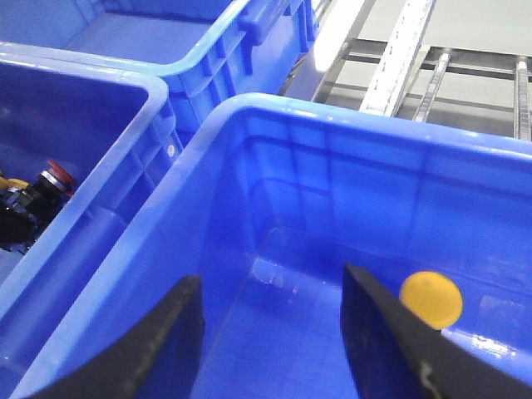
toward the roller conveyor, the camera-relative depth direction for the yellow button: farther
The roller conveyor is the target; the vertical direction the yellow button needs to travel in the image is up.
The sideways direction that takes the gripper away from the roller conveyor is left.
Direction to move the gripper sideways, away from the yellow button: left.
